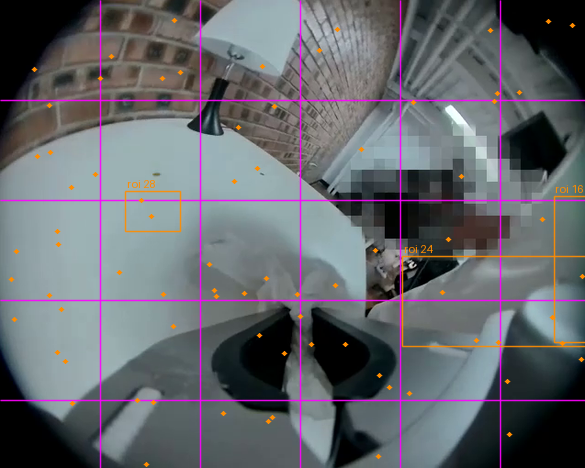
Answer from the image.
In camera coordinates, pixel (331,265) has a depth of 193 millimeters.
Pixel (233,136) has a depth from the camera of 338 millimeters.
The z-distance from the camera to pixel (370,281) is 1721 millimeters.
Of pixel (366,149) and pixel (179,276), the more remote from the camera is pixel (366,149).
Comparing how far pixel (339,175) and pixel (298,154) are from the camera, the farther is pixel (339,175).
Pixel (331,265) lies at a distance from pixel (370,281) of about 1940 millimeters.
